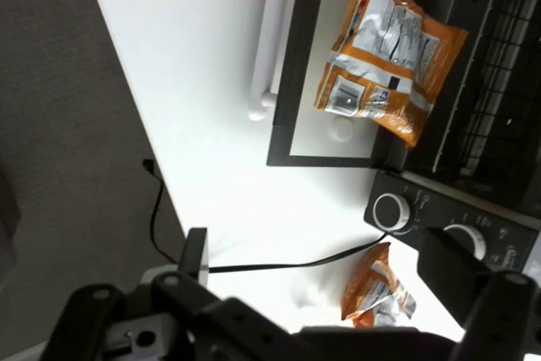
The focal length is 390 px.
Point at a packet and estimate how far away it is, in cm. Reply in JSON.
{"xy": [396, 48], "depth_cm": 37.2}
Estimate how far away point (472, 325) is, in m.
0.088
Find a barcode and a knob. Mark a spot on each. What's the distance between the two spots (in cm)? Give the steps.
Barcode: at (346, 91), depth ≈ 37.2 cm
Knob: at (391, 206), depth ≈ 44.6 cm
Offset across the image ≈ 13.2 cm
Depth offset = 44.6 - 37.2 = 7.4 cm
Total distance = sqrt(offset across the image^2 + depth offset^2) = sqrt(13.2^2 + 7.4^2) = 15.1 cm
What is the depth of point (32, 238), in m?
1.171
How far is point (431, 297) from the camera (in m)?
0.635
